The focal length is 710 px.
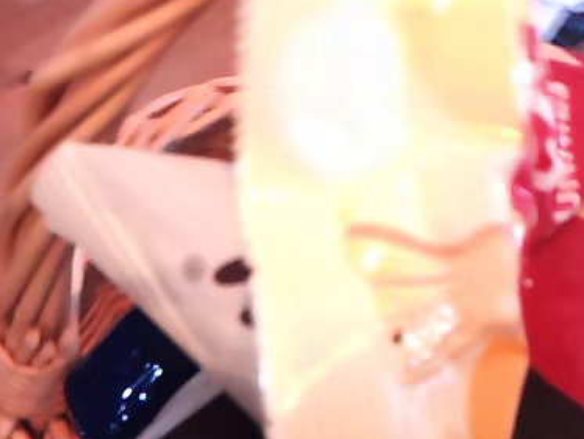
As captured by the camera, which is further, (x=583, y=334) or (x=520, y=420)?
(x=583, y=334)

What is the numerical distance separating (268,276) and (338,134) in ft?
0.064

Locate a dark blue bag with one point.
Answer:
[132,386]

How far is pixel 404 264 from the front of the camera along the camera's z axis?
81 mm

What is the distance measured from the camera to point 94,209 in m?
0.097

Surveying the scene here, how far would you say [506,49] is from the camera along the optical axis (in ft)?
0.322

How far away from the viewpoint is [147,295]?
9.4 cm

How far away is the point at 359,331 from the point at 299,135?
23mm

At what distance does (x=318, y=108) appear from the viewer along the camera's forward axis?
8.3cm

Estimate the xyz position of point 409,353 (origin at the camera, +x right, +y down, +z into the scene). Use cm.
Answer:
(1.3, 1.5, 7.8)

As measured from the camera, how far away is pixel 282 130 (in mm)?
81

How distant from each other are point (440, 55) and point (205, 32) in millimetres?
333

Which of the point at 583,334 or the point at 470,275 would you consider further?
the point at 583,334

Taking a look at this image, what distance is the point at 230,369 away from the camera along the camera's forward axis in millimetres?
90

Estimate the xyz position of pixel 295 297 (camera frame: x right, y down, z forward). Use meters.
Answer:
(0.000, 0.008, 0.077)

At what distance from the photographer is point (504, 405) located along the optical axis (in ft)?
0.270

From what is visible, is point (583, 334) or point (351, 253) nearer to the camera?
point (351, 253)
